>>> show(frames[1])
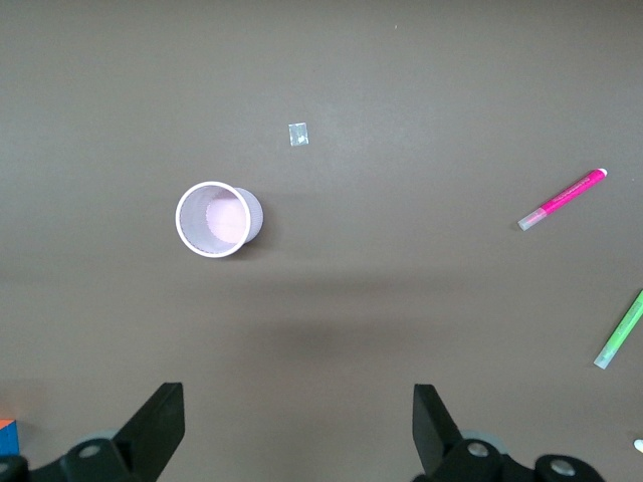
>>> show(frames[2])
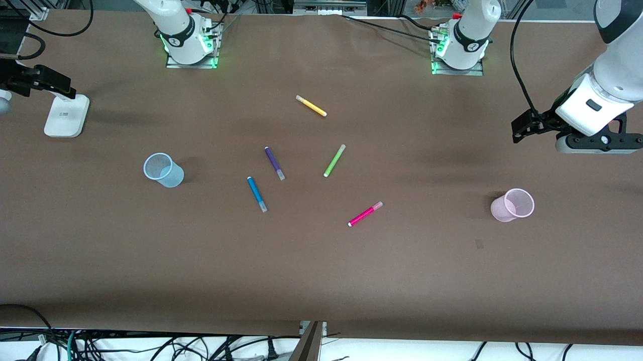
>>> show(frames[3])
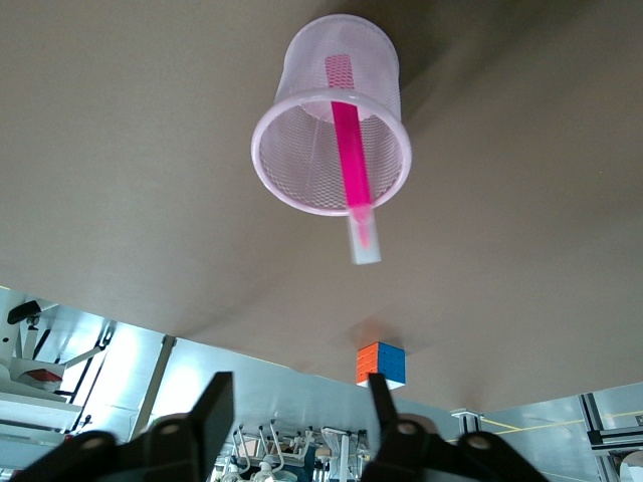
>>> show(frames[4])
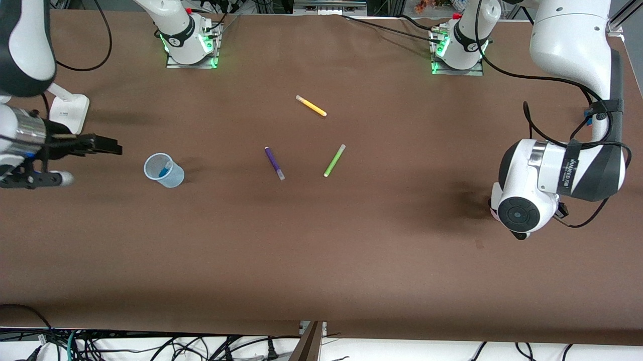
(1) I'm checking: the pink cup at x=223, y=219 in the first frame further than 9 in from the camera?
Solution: yes
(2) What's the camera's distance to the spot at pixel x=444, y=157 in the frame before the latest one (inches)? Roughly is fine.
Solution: 13 in, roughly.
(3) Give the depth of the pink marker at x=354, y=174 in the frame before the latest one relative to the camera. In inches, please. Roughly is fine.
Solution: Estimated at 9 in.
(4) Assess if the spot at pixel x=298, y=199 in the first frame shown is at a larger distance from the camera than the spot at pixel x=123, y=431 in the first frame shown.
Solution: yes
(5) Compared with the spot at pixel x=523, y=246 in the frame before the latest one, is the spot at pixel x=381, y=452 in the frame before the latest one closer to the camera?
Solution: yes
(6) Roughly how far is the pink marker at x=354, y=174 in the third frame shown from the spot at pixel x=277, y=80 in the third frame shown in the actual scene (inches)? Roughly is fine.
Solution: 4 in or so.
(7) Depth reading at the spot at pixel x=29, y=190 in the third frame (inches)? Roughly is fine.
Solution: Its depth is about 16 in.
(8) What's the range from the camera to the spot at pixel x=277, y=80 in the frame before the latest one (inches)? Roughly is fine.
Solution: Approximately 11 in.
